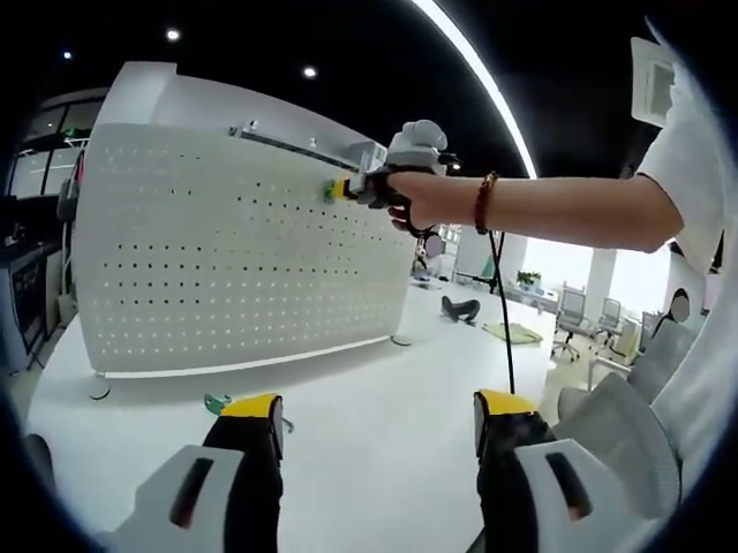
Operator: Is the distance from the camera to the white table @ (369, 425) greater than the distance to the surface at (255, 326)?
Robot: no
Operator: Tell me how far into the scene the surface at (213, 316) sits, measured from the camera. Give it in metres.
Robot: 0.315 m
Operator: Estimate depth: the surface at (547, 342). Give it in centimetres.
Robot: 81.0 cm
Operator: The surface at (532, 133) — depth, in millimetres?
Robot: 2404 mm
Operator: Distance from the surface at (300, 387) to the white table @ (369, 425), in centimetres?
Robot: 13.2 cm
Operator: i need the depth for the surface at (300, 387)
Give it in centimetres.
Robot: 36.3 cm
